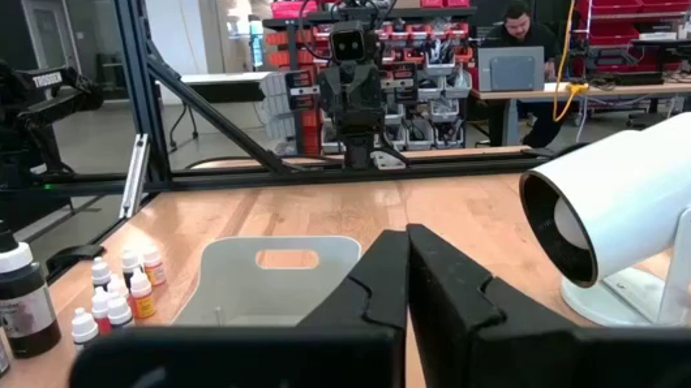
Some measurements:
Question: Is less or more of the bottle seen at (18, 289) found on the photo's left half than on its right half?
Answer: More.

Question: A crop window starts centred on the image; to bring it closer to the bottle seen at (18, 289), should it slide right or left?
Answer: Left.

